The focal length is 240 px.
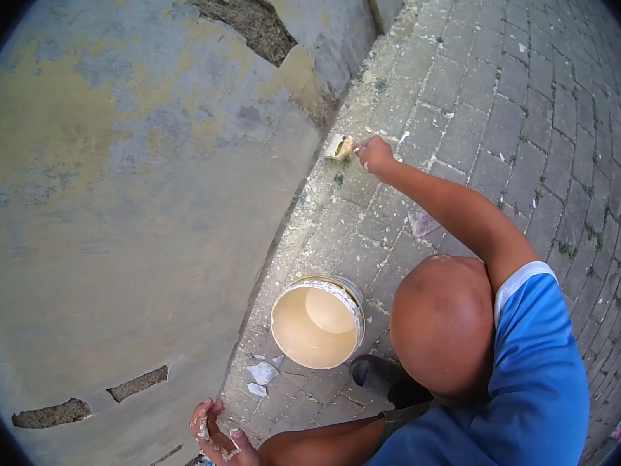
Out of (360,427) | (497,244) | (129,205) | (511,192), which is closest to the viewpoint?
(497,244)

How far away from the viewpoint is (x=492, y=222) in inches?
8.96

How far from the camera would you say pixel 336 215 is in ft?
2.104

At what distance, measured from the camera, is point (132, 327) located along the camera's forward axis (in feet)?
1.015

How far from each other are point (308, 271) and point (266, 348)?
0.309 m

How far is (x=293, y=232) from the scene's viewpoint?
2.222ft

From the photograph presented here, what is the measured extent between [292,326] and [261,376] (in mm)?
330

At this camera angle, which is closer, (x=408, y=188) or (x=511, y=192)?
(x=408, y=188)

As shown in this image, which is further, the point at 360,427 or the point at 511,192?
the point at 511,192

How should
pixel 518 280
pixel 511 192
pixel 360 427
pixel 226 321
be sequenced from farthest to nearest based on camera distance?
1. pixel 226 321
2. pixel 511 192
3. pixel 360 427
4. pixel 518 280

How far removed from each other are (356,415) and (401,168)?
0.747m

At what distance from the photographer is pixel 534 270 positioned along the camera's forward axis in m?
0.146

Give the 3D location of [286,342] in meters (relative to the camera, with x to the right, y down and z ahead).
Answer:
(-0.059, 0.257, 0.521)

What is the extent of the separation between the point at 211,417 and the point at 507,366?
367mm

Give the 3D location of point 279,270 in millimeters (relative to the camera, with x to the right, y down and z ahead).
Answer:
(-90, 109, 694)

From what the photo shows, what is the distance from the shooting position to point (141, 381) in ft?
1.169

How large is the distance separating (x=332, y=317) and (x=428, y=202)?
0.453m

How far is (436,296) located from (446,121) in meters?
0.550

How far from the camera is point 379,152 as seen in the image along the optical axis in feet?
1.385

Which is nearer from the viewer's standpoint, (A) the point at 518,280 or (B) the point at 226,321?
(A) the point at 518,280

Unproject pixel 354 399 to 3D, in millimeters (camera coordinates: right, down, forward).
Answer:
(133, 520, 608)

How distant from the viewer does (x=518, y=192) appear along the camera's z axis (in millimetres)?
429

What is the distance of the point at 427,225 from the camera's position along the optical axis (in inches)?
21.37
